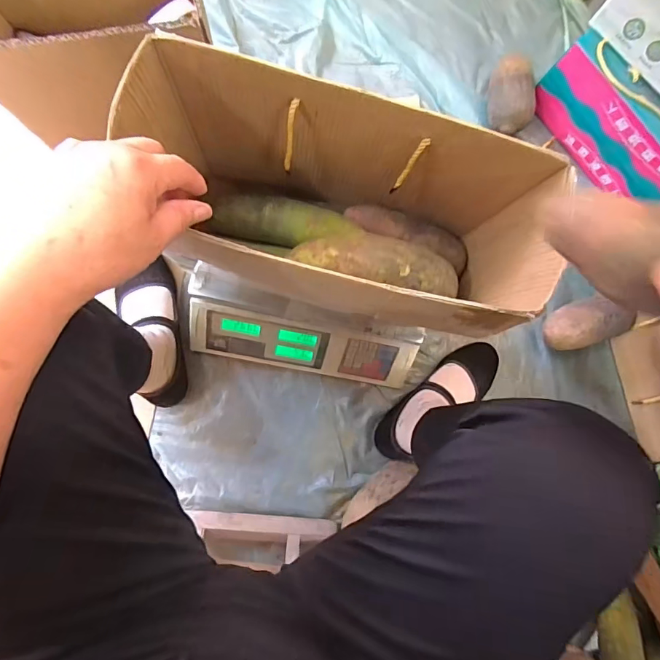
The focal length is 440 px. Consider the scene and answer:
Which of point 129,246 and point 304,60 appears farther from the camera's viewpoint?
point 304,60

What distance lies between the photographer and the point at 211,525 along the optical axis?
0.644 metres

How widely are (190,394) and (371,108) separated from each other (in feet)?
1.612

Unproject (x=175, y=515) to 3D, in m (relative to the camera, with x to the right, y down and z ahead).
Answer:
(-0.140, 0.168, 0.397)

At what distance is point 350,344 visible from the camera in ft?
2.107

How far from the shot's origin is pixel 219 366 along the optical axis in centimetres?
67.8

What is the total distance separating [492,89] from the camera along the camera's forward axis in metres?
0.729

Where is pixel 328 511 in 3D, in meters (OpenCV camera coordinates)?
(-0.003, 0.282, 0.680)

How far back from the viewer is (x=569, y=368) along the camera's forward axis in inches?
29.57

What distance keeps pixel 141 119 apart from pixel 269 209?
169 millimetres

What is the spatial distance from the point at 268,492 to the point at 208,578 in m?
0.288

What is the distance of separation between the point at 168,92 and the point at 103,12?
336mm

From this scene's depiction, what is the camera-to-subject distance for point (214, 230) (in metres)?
0.527

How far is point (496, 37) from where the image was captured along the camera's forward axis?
78.3cm

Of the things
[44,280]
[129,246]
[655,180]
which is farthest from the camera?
[655,180]

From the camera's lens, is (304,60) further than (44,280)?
Yes

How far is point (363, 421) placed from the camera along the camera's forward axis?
0.698 metres

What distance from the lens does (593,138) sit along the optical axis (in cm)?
72.0

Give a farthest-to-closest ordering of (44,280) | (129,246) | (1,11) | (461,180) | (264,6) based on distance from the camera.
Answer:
(264,6) → (1,11) → (461,180) → (129,246) → (44,280)

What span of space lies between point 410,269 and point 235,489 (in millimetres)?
440

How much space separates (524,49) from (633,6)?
0.217 m

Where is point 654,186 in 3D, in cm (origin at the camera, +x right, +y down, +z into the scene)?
(50.1, -22.1, 67.6)

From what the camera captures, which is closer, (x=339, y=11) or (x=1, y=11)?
(x=1, y=11)
